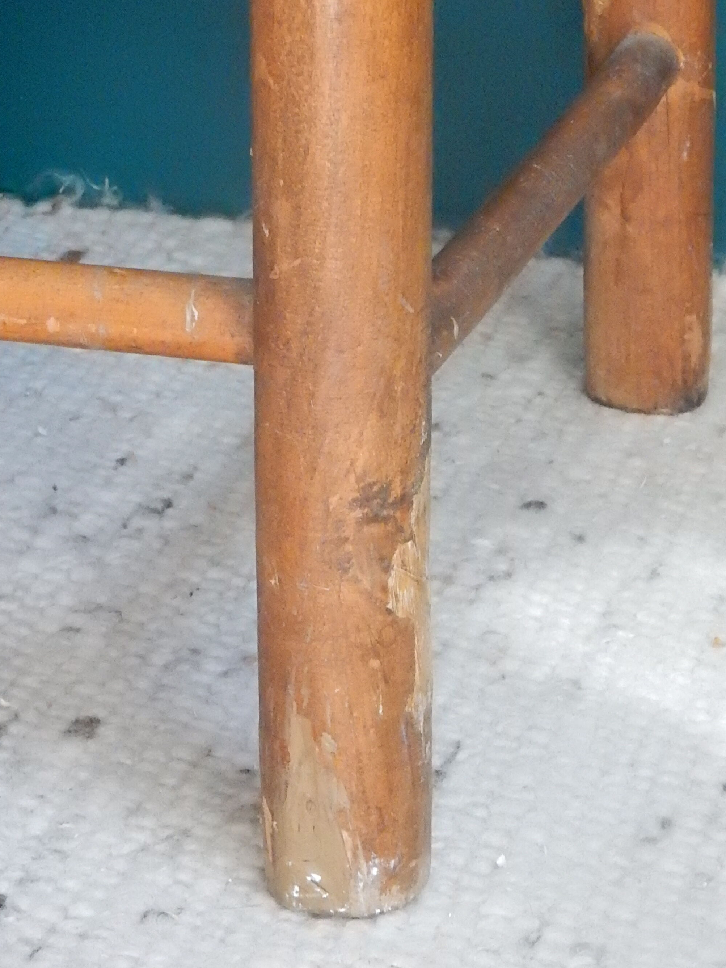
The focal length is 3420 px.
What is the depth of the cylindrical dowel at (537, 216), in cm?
97.0
